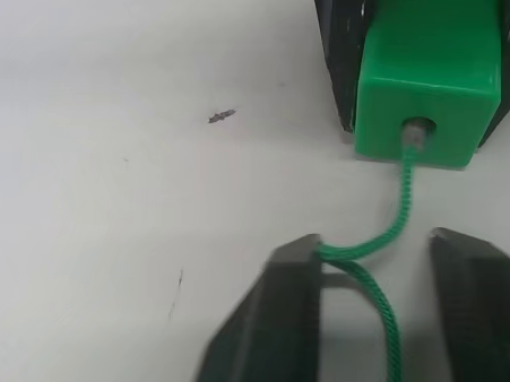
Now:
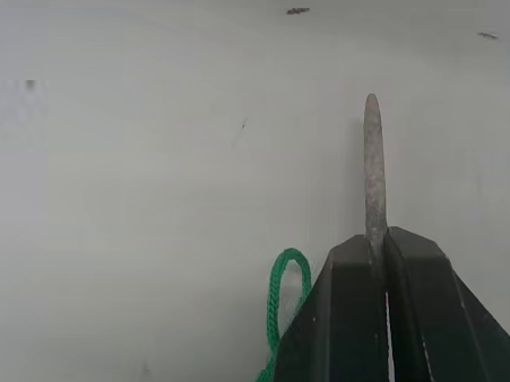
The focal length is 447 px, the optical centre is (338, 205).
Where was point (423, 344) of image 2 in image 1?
on the gripper
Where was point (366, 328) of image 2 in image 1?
on the gripper
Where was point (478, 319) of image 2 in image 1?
on the gripper
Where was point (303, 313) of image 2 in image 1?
on the gripper
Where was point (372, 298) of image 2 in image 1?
on the gripper
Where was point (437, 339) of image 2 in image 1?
on the gripper
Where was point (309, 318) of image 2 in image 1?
on the gripper
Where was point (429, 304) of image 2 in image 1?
on the gripper
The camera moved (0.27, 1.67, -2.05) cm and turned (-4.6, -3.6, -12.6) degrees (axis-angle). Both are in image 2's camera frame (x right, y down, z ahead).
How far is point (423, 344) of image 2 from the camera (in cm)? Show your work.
Match in image 1: it moves with the camera, so can't triangulate
Estimated depth ≈ 6.2 cm
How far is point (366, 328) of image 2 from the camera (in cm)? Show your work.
Match in image 1: it moves with the camera, so can't triangulate
Estimated depth ≈ 6.3 cm
